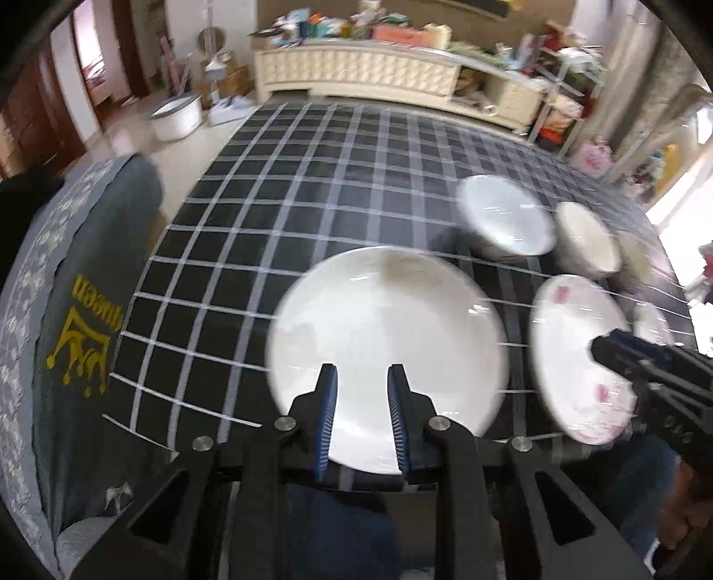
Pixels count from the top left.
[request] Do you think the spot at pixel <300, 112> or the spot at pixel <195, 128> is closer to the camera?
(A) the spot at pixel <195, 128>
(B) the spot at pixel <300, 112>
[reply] B
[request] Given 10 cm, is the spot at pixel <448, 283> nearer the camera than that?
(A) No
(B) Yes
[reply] A
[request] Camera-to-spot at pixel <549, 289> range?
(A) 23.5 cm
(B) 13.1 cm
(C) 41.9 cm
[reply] A
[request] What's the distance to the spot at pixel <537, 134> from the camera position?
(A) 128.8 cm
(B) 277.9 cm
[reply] A
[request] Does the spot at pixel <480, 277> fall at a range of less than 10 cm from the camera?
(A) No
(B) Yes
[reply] A
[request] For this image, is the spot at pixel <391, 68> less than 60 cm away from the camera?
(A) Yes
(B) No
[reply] B
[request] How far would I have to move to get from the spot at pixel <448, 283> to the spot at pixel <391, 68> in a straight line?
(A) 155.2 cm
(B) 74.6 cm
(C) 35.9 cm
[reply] A
